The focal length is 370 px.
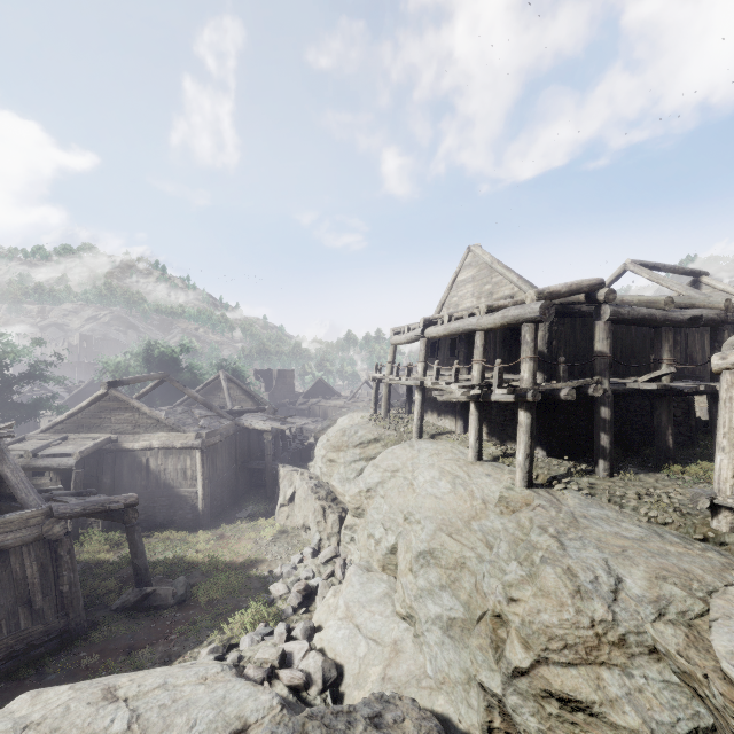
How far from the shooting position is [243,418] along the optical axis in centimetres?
2527

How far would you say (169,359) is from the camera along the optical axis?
40.1 m

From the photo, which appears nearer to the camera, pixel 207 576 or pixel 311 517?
pixel 207 576

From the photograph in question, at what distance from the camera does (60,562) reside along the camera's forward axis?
10.2m

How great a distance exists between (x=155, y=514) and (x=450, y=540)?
54.7 ft

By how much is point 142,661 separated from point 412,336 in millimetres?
14303

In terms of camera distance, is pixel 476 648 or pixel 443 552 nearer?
pixel 476 648

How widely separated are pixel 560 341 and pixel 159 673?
556 inches

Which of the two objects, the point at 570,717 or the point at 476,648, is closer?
the point at 570,717

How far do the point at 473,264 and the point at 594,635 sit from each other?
14670mm

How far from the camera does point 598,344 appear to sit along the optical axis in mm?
10398

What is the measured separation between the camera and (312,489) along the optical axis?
16562 mm

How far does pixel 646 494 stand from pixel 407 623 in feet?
20.8

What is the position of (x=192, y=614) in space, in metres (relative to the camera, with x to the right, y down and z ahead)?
(-5.44, 7.69, 11.42)

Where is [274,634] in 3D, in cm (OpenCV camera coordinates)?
(-244, 709, 971)

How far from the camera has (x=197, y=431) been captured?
1992 cm

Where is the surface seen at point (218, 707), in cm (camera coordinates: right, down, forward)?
(-266, 610, 658)

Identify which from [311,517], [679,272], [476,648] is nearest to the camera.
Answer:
[476,648]

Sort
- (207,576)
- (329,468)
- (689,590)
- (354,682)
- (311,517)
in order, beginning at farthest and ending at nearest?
(329,468) > (311,517) > (207,576) > (354,682) > (689,590)

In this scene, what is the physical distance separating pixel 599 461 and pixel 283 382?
59662 mm

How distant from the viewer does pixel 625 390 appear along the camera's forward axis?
10273 millimetres

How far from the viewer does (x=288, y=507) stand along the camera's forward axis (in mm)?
19531

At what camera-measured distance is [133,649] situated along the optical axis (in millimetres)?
9852
